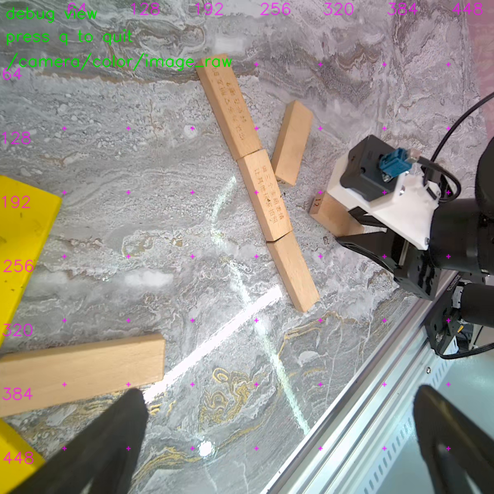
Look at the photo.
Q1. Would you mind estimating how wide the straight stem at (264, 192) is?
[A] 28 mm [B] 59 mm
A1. A

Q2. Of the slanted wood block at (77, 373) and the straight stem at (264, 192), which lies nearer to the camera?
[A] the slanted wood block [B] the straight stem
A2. A

